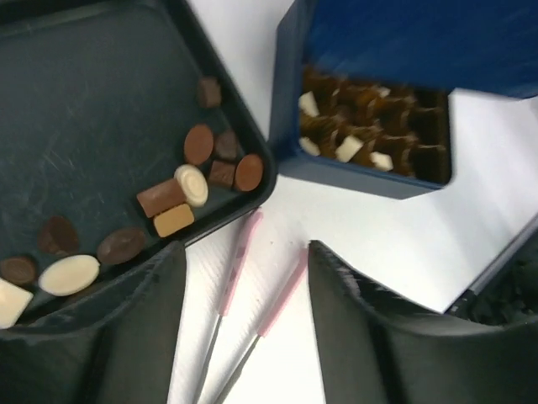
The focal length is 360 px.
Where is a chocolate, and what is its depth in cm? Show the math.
Position in the image: (162, 197)
Edge pixels: (141, 206), (180, 189)
Size in pixels = √((180 − 141)² + (206 − 189)²) = 43 px
True size ≈ 3.5 cm
Distance = focal length × true size / size in pixels = 360 × 3.5 / 43 = 29.3 cm
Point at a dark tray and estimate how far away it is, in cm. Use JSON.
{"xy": [45, 111], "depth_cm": 29.5}
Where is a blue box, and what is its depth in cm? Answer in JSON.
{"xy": [498, 55], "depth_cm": 20.9}
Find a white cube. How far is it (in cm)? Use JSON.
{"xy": [1, 303], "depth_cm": 24.5}
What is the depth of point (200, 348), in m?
0.30
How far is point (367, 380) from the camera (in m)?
0.07
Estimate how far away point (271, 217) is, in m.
0.35
